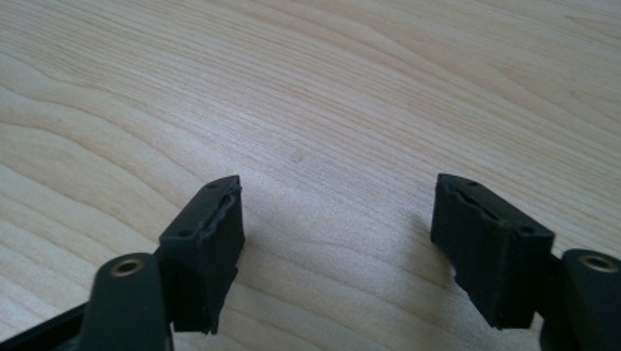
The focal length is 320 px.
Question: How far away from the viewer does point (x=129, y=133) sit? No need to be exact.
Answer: approximately 130 mm

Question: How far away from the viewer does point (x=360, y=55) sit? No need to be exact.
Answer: approximately 152 mm

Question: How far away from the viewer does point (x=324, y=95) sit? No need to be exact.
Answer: approximately 139 mm

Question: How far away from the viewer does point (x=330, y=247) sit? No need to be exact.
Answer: approximately 107 mm

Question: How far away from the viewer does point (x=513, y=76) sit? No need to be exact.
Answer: approximately 145 mm

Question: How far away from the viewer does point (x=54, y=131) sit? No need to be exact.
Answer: approximately 130 mm

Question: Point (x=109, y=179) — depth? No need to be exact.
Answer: approximately 120 mm

